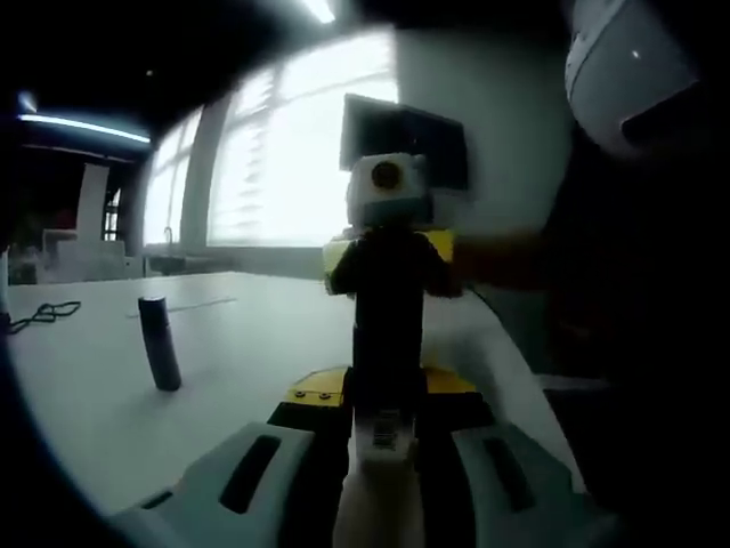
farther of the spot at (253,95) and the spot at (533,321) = The spot at (253,95)
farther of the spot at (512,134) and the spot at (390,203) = The spot at (512,134)
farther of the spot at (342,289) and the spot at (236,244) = The spot at (236,244)
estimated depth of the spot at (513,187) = 104.1 cm
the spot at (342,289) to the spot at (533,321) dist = 129.2 cm
